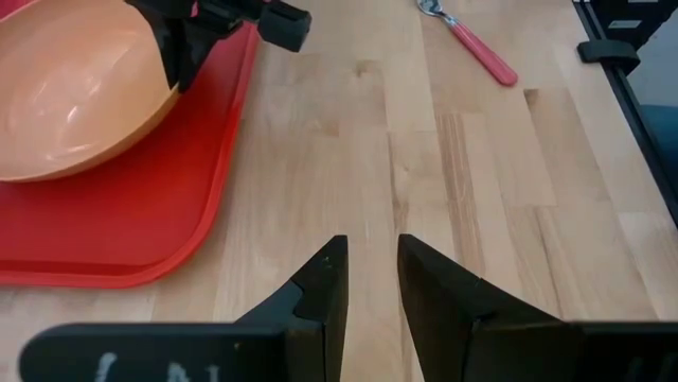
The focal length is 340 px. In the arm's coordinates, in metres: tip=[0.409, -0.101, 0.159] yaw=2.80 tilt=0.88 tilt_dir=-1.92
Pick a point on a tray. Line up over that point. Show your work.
Tray: pixel (104, 227)
Spot straight below the gripper: (356, 333)
Offset right in the image ≈ -0.212 m
Offset up in the image ≈ 0.084 m
Image right, in the arm's axes = (cos(yaw), sin(yaw)) = (cos(2.80), sin(2.80)) = (-0.942, 0.335)
Image up, in the arm's axes = (-sin(yaw), cos(yaw)) = (-0.335, -0.942)
Move = offset right * image right + offset up * image up = -0.212 * (-0.942, 0.335) + 0.084 * (-0.335, -0.942) = (0.172, -0.150) m
New position = tip + move = (0.409, -0.101) + (0.172, -0.150) = (0.581, -0.251) m
Length of the move = sqrt(0.172^2 + (-0.150)^2) = 0.228 m
Lined up to begin with (within 0.02 m)? 0.228 >= 0.02, so no
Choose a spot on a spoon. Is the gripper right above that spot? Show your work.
Spoon: pixel (493, 63)
Spot straight below the gripper: (356, 333)
Offset right in the image ≈ 0.150 m
Offset up in the image ≈ 0.261 m
Image right, in the arm's axes = (cos(yaw), sin(yaw)) = (cos(2.80), sin(2.80)) = (-0.942, 0.335)
Image up, in the arm's axes = (-sin(yaw), cos(yaw)) = (-0.335, -0.942)
Move = offset right * image right + offset up * image up = 0.150 * (-0.942, 0.335) + 0.261 * (-0.335, -0.942) = (-0.229, -0.196) m
New position = tip + move = (0.409, -0.101) + (-0.229, -0.196) = (0.180, -0.297) m
Length of the move = sqrt((-0.229)^2 + (-0.196)^2) = 0.301 m
Lined up (within 0.02 m)? 0.301 >= 0.02, so no
